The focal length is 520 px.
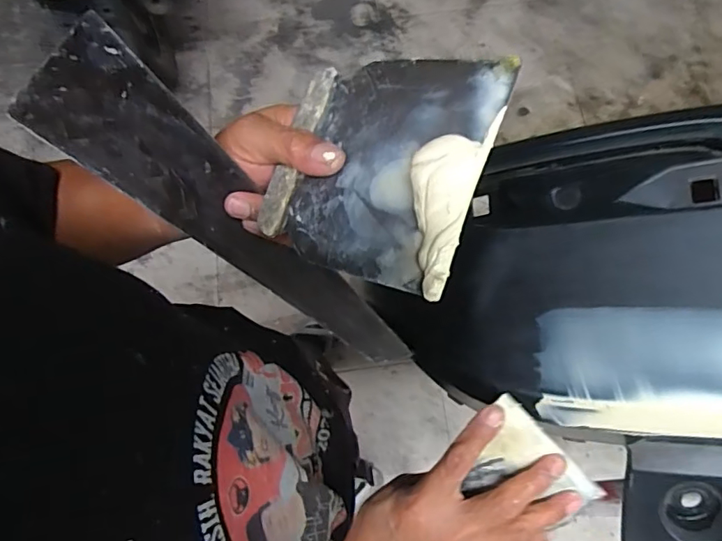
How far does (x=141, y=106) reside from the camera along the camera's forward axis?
254mm

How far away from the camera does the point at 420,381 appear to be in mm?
1405

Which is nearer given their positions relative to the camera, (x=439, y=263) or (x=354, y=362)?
(x=439, y=263)

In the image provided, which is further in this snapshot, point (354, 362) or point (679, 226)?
point (354, 362)

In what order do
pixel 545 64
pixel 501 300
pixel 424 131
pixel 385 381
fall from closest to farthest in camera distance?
pixel 424 131, pixel 501 300, pixel 385 381, pixel 545 64

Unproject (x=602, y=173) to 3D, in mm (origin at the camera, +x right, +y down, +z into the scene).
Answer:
(182, -73, 390)

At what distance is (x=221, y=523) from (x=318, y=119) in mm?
219

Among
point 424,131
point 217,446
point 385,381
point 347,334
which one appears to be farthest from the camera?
point 385,381

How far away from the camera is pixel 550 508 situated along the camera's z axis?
0.341 meters

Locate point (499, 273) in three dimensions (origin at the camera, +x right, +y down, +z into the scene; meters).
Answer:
(0.095, 0.002, 0.355)

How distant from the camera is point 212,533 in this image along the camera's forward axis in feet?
0.836

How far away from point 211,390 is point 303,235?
0.361 feet

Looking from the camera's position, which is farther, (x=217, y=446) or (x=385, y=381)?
(x=385, y=381)

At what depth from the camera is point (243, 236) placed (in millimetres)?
318

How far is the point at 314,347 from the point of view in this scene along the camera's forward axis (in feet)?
4.617

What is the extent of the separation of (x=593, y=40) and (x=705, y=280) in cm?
169.7

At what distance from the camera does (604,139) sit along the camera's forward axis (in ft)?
1.232

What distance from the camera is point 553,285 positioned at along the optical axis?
0.332 m

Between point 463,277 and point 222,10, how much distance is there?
186.5 centimetres

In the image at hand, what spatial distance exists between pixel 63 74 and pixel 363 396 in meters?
1.255

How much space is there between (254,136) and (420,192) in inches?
3.84

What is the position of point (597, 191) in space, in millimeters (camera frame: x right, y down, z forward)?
(179, -60, 390)

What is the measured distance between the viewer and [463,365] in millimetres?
360
